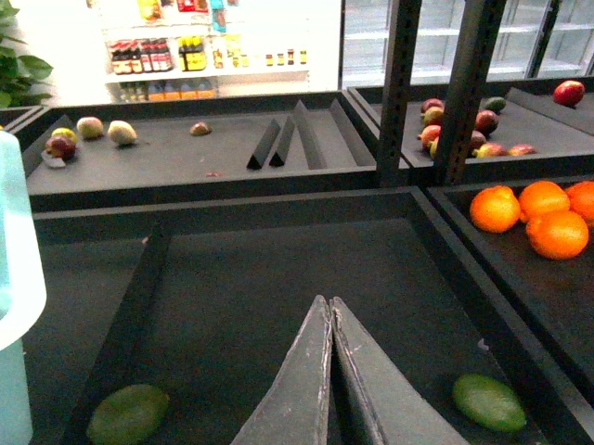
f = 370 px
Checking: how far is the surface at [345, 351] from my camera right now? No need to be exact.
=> 8 centimetres
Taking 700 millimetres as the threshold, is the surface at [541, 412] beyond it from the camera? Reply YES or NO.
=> NO
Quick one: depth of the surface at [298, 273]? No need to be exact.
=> 72 centimetres
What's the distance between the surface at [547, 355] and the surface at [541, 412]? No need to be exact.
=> 7 centimetres
